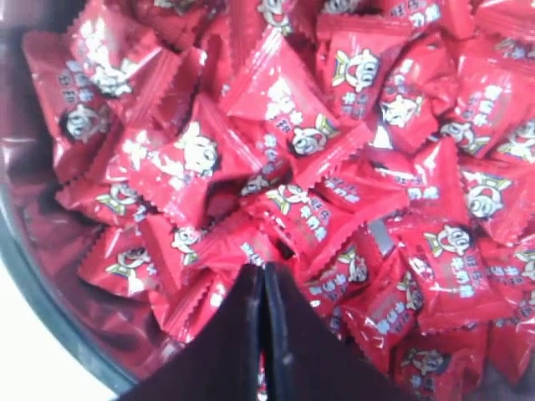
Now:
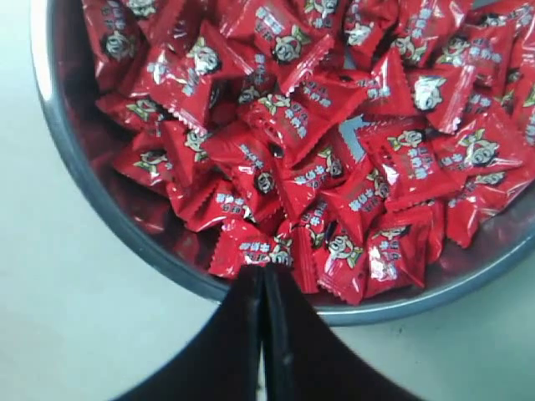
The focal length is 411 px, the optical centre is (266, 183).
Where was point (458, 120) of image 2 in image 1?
[520, 231]
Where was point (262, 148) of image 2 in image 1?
[269, 247]
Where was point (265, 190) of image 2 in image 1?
hidden
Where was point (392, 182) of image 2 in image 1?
[429, 295]
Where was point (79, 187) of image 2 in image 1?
[36, 313]
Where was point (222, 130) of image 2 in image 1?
[220, 225]
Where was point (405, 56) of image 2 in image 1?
[460, 144]
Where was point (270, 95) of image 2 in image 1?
[282, 187]
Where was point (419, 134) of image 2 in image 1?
[465, 236]
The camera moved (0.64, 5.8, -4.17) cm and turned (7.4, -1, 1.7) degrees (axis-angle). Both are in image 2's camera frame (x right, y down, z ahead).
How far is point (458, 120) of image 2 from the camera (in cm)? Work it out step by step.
Match in image 1: (520, 231)
Lens distortion: small
With the camera's turn undone = (520, 231) rotated by (-7.4, 1, -1.7) degrees = (538, 279)
Shift in y = 279 - 120 = 159 px
Pixels from centre = 279 - 183 = 96 px
Depth = (focal length * move down - pixels from centre * move ahead) / shift = (411 * 5.8 - 96 * (-4.17)) / 159 = (2383.8 - (-400.32)) / 159 = 2784.12 / 159 = 17.5 cm
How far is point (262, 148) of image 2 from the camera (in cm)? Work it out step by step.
Match in image 1: (269, 247)
Lens distortion: small
With the camera's turn undone = (269, 247) rotated by (-7.4, 1, -1.7) degrees = (279, 303)
Shift in y = 303 - 148 = 155 px
Pixels from centre = 303 - 183 = 120 px
Depth = (focal length * move down - pixels from centre * move ahead) / shift = (411 * 5.8 - 120 * (-4.17)) / 155 = (2383.8 - (-500.4)) / 155 = 2884.2 / 155 = 18.6 cm
